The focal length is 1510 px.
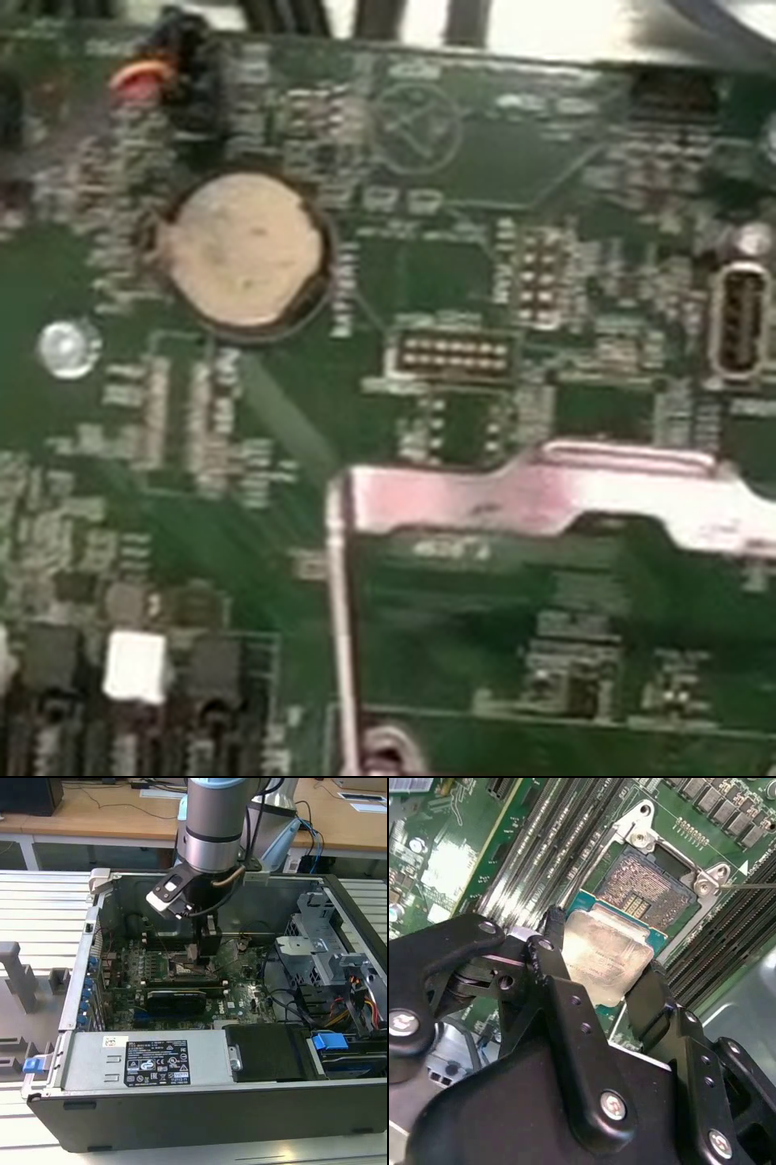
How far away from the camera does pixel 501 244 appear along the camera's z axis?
205mm

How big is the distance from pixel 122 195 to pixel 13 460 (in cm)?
3.8

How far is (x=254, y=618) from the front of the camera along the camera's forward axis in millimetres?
205

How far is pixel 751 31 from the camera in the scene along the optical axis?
0.212 m

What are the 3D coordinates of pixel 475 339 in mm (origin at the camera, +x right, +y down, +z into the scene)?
(12, -6, 204)

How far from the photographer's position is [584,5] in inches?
8.63

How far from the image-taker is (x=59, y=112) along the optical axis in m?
0.214

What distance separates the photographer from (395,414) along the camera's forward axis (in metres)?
0.205

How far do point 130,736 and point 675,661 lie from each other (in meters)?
0.073

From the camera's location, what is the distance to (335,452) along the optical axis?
20.6 centimetres

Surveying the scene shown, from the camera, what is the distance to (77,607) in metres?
0.209

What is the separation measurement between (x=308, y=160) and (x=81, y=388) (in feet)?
0.141

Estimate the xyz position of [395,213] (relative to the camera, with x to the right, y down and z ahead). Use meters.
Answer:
(0.002, -0.023, 0.207)

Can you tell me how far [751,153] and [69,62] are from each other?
0.092 m

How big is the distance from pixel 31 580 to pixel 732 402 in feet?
0.318

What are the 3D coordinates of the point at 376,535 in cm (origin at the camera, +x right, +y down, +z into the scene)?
(-0.1, 2.0, 20.3)

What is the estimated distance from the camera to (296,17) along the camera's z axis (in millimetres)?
223

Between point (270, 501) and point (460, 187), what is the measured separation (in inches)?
1.93
